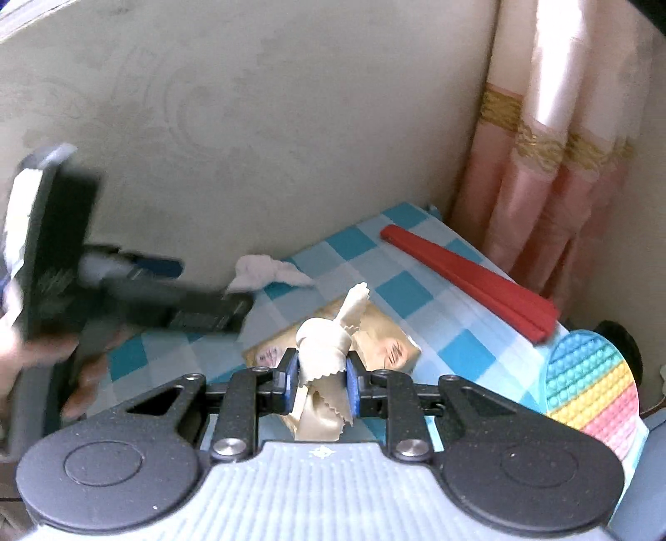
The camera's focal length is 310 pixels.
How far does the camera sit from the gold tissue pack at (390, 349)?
Approx. 271 millimetres
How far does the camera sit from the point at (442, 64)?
Approx. 334 millimetres
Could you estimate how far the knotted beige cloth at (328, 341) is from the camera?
Approx. 137 millimetres
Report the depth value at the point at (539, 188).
Approx. 356 millimetres
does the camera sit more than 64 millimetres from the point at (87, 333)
Yes
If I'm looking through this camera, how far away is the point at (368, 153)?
Approx. 386 millimetres
